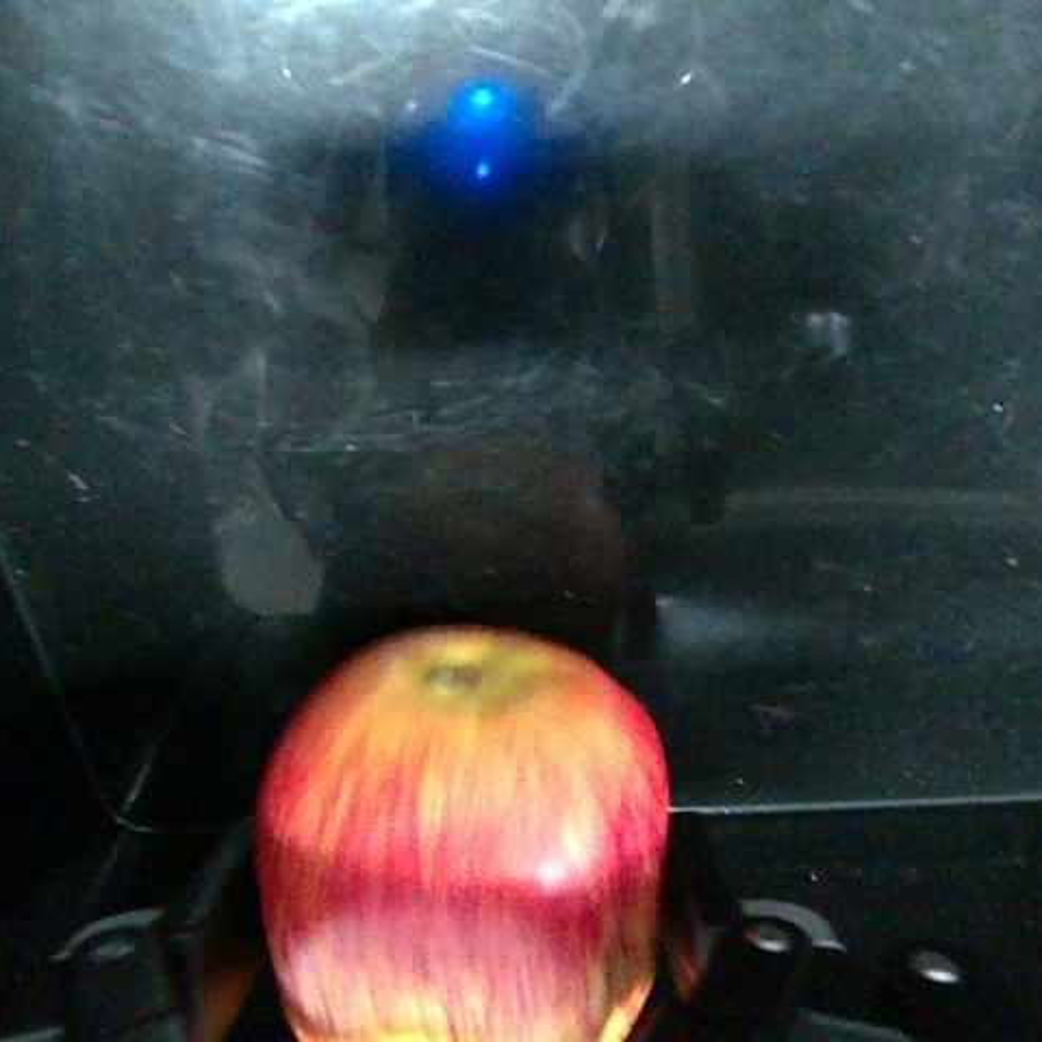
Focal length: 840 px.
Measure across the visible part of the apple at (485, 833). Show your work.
Physical span ≈ 6.5 cm
Endpoints: (255, 833), (667, 833)
Span in the image = 667 - 255 = 412 px
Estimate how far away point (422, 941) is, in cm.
11.7
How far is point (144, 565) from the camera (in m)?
0.159
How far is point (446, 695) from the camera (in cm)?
13.3
